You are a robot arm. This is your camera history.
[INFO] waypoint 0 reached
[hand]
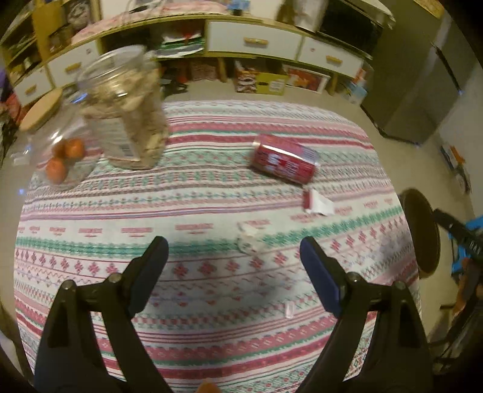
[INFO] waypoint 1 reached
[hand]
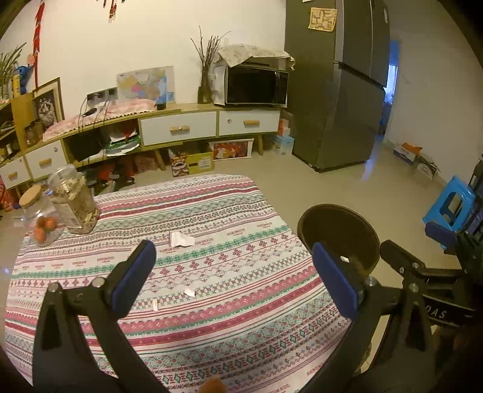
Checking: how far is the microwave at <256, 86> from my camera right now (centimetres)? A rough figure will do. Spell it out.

One hundred two centimetres

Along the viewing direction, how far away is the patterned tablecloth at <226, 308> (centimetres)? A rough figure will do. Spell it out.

Twenty-four centimetres

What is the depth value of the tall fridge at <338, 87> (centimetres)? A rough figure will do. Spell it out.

Eighty-nine centimetres

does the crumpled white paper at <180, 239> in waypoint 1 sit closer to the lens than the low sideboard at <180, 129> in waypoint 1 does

Yes

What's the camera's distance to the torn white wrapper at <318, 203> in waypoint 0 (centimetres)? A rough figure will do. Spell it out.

Twenty-three centimetres

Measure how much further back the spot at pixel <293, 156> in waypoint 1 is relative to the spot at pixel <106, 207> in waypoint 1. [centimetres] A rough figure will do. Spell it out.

One hundred seven centimetres

